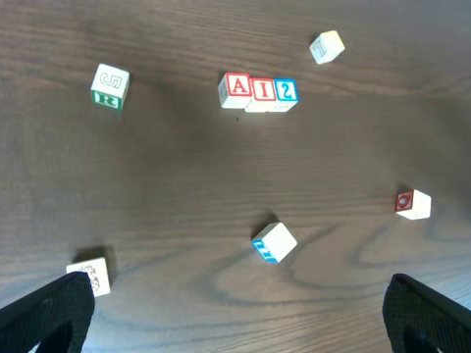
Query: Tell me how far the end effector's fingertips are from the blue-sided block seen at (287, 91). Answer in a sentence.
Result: I estimate 0.325 metres.
